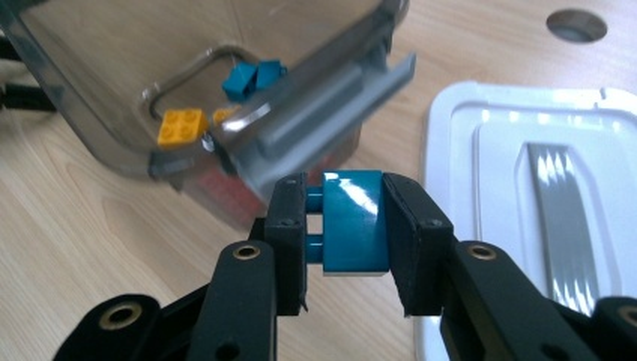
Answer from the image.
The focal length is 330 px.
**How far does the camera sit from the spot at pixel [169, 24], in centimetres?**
30.9 cm, roughly.

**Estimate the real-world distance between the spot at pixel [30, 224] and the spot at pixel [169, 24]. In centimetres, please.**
The distance is about 21.0 cm.

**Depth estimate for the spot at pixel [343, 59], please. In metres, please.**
It's about 0.138 m away.

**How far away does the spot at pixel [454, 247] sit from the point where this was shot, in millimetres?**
I'd say 70 mm.

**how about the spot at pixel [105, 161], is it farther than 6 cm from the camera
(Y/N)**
Y.

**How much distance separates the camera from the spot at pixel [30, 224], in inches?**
That's 10.3 in.

